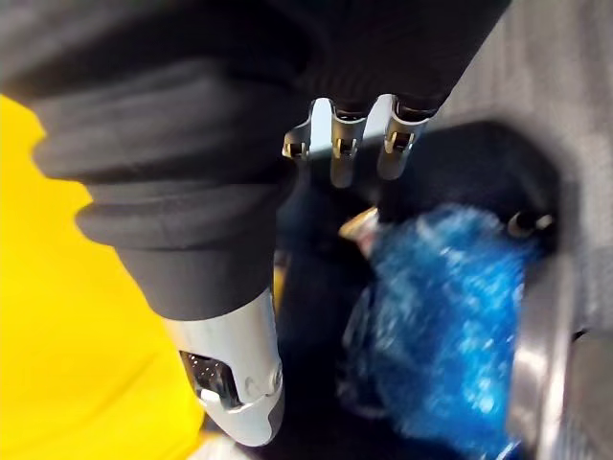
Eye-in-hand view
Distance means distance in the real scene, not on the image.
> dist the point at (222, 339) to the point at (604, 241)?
621 mm
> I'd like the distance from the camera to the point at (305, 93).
62 mm
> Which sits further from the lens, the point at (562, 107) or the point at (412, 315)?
The point at (562, 107)
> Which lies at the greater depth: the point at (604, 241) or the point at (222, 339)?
The point at (604, 241)
